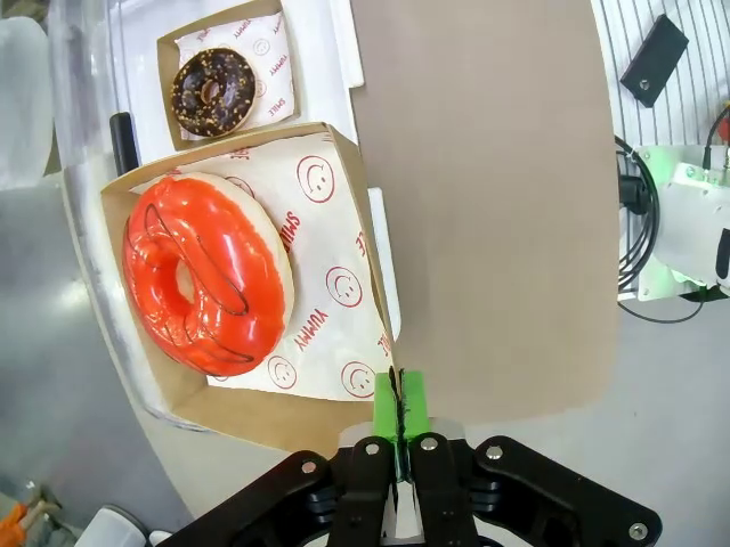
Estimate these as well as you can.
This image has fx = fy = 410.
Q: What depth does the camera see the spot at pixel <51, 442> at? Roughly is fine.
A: 201cm
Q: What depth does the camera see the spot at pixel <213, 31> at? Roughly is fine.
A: 35cm
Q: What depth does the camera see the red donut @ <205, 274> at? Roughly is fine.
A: 14cm
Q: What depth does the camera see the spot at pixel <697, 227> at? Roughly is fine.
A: 40cm
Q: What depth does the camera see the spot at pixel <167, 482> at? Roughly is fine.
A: 189cm
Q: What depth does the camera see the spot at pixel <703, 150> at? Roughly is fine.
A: 45cm
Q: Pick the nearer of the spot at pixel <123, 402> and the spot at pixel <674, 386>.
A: The spot at pixel <674, 386>
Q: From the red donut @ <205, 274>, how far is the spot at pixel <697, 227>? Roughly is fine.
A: 55cm
